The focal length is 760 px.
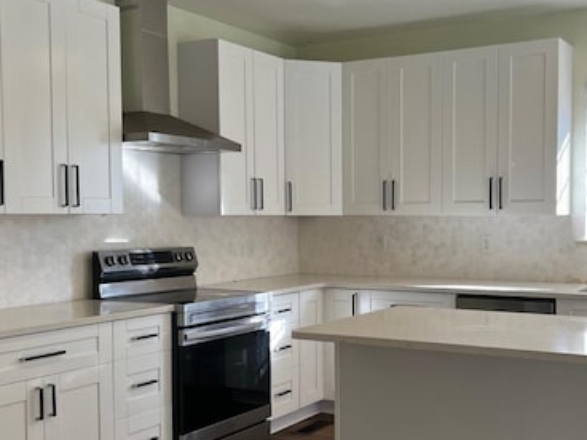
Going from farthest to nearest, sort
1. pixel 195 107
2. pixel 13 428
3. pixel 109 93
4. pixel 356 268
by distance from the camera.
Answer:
1. pixel 356 268
2. pixel 195 107
3. pixel 109 93
4. pixel 13 428

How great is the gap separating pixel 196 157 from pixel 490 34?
209 cm

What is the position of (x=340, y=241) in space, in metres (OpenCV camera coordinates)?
(0.36, 0.16, 5.67)

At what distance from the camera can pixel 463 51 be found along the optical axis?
4.78 metres

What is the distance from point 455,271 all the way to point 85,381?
269 cm

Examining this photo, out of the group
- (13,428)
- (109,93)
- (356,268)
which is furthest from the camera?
(356,268)

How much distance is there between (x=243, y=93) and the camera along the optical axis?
4.79 m

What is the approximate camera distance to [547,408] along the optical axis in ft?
8.57

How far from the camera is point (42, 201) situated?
3622 mm

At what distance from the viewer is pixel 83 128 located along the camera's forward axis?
3.83 meters

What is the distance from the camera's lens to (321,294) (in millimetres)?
4977

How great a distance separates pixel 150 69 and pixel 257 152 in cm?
88

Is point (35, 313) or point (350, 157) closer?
point (35, 313)

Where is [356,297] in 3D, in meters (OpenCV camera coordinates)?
(0.41, 0.50, 4.85)

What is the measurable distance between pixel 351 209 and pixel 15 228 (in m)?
2.26

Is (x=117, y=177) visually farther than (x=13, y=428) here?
Yes

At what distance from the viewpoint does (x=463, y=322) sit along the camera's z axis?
3006 millimetres

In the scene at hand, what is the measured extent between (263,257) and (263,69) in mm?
1355

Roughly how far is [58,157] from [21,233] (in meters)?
0.47

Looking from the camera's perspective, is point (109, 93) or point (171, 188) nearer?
point (109, 93)

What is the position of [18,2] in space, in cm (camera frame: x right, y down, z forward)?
(-120, -96, 352)

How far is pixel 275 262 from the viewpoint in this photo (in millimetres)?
5622

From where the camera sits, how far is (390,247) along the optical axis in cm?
543
